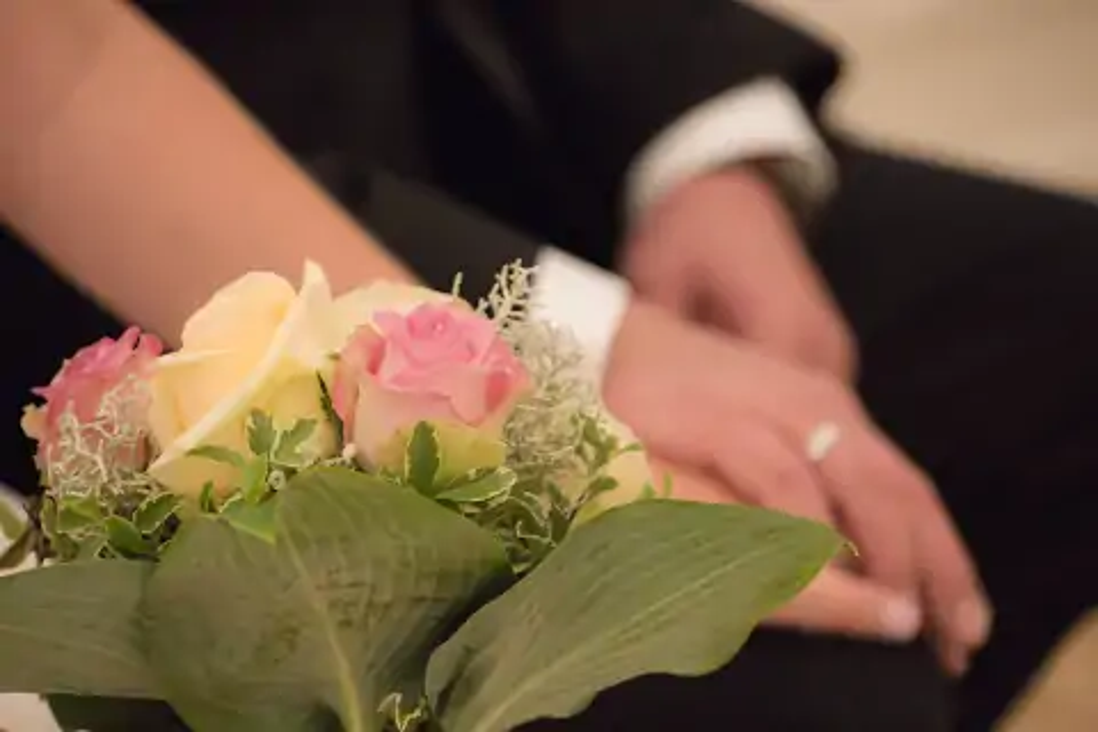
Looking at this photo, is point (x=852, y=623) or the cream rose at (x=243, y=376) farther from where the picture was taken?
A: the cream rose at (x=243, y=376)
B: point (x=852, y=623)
B

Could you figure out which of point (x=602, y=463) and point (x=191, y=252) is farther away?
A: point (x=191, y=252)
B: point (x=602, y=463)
A

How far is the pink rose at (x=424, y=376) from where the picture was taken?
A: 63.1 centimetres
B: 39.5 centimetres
A

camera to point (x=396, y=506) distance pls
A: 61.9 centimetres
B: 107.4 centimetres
A

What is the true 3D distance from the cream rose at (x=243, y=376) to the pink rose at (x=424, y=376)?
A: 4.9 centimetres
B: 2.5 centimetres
A

